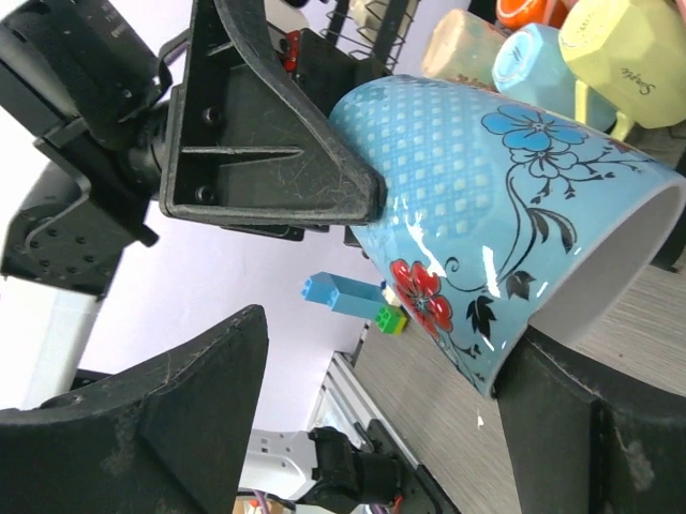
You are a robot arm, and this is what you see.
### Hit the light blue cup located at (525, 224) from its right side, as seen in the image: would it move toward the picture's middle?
yes

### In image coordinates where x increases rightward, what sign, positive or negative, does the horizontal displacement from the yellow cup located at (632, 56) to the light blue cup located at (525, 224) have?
negative

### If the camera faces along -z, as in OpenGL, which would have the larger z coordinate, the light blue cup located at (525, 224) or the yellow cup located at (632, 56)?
the light blue cup

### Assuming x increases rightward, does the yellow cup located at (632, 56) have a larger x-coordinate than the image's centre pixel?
yes

